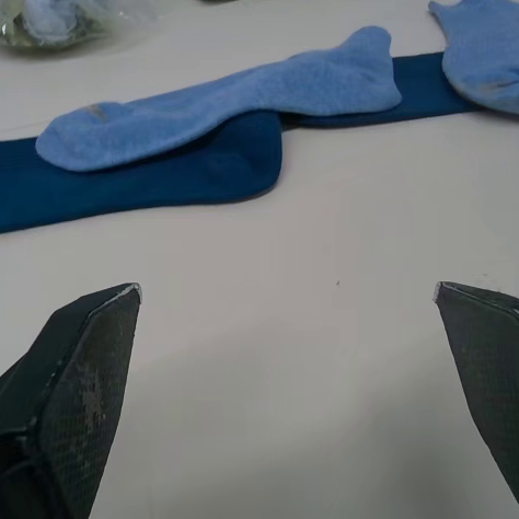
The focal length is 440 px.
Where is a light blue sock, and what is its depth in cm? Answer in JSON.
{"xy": [347, 78], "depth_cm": 25.8}
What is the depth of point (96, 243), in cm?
18.3
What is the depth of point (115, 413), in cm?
8.4
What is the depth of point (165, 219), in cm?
19.2
